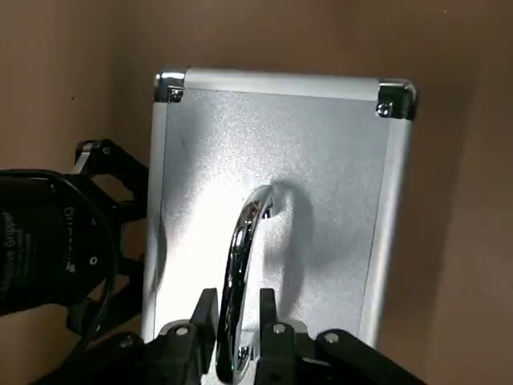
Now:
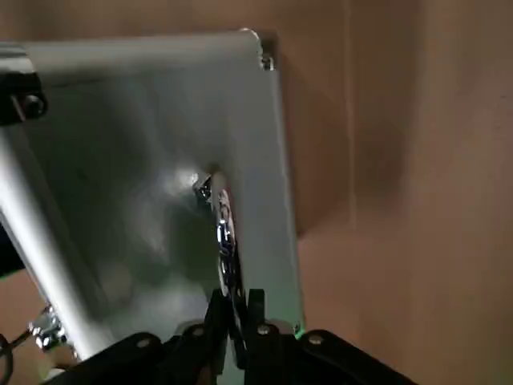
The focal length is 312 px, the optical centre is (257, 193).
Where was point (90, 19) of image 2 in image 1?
[189, 56]
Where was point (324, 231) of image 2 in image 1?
[381, 335]
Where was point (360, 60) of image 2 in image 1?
[460, 159]
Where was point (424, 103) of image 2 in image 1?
out of view
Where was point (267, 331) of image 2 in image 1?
on the gripper
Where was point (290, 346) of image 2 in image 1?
on the gripper
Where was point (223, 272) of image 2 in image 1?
moved
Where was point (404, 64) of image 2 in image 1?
[503, 173]
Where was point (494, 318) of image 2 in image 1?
out of view
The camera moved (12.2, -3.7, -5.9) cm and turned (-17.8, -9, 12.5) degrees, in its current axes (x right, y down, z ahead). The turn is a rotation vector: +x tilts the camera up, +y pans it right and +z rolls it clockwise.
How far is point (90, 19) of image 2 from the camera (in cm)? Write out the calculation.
In image 1: (189, 56)
Lens distortion: small
Corrected for the turn = (189, 56) rotated by (17.8, 9, -12.5) degrees = (186, -57)
Shift in x = 186 − 90 = 96 px
Pixels from centre = 186 − 257 = -71 px
Depth = (focal length × move right − pixels from centre × move ahead) ÷ shift = (312 × 12.2 − (-71) × (-5.9)) ÷ 96 = (3806.4 − 418.9) ÷ 96 = 3387.5 ÷ 96 = 35.3 cm
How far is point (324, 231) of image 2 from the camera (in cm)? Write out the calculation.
In image 1: (381, 335)
Lens distortion: small
Corrected for the turn = (381, 335) rotated by (17.8, 9, -12.5) degrees = (448, 202)
Shift in x = 448 − 324 = 124 px
Pixels from centre = 448 − 257 = 191 px
Depth = (focal length × move right − pixels from centre × move ahead) ÷ shift = (312 × 12.2 − 191 × (-5.9)) ÷ 124 = (3806.4 − (-1126.9)) ÷ 124 = 4933.3 ÷ 124 = 39.8 cm
